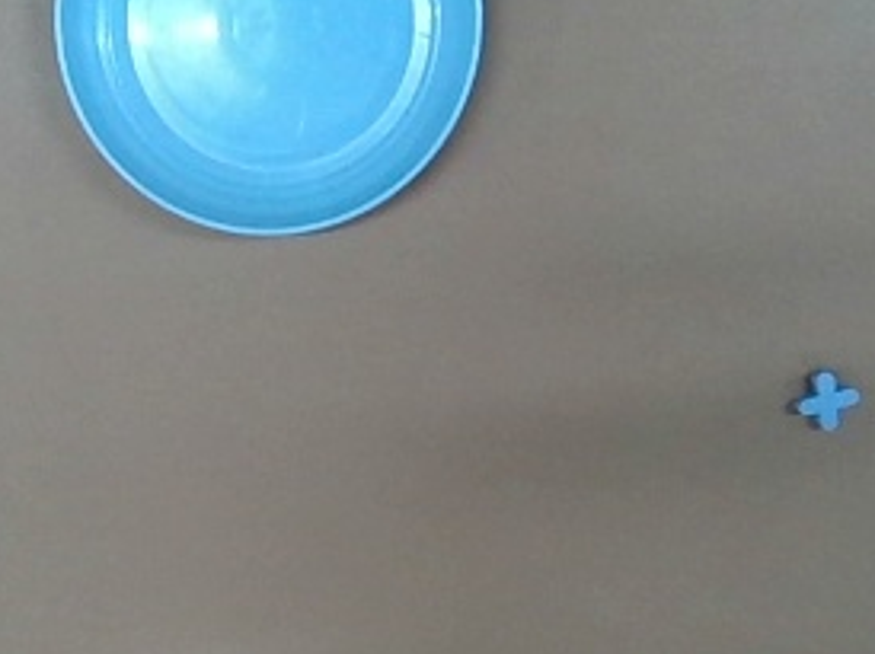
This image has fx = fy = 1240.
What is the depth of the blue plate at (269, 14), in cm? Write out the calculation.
Actual size ~ 19.9 cm
Edge pixels: (55, 17), (480, 17)
Size in the image = 480 - 55 = 425 px
Depth = focal length * actual size / size in the image = 1240 * 19.9 / 425 = 58.1 cm
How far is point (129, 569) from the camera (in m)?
0.64
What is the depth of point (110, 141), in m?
0.59
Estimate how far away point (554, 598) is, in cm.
64.2
